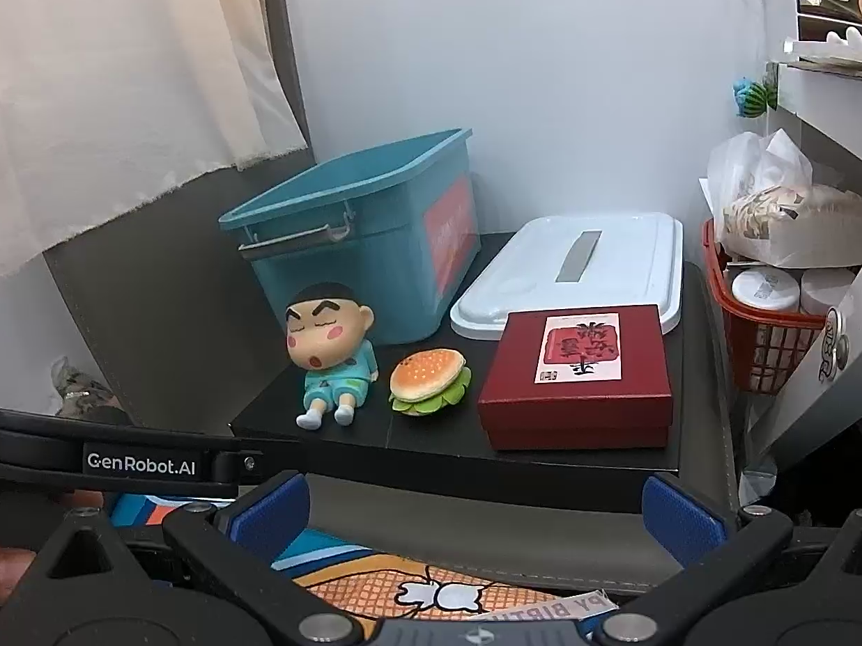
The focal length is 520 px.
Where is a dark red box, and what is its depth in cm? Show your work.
Pixel: (578, 381)
Edge pixels: (486, 379), (668, 375)
Apparent span = √((668 - 486)² + (379 - 375)²) = 182 px
Real span ≈ 10.7 cm
Distance = focal length × real span / apparent span = 520 × 10.7 / 182 = 30.6 cm
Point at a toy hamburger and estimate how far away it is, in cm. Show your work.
Pixel: (426, 381)
Edge pixels: (390, 394), (467, 368)
Apparent span = √((467 - 390)² + (394 - 368)²) = 81 px
Real span ≈ 5.6 cm
Distance = focal length × real span / apparent span = 520 × 5.6 / 81 = 36.0 cm
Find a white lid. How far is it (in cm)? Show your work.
Pixel: (632, 264)
Edge pixels: (476, 280), (681, 271)
Apparent span = √((681 - 476)² + (280 - 271)²) = 205 px
Real span ≈ 19.7 cm
Distance = focal length × real span / apparent span = 520 × 19.7 / 205 = 50.0 cm
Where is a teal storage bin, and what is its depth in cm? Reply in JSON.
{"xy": [380, 221], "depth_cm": 38.9}
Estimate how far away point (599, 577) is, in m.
0.267
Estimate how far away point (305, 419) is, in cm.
36.3
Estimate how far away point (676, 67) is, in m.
0.484
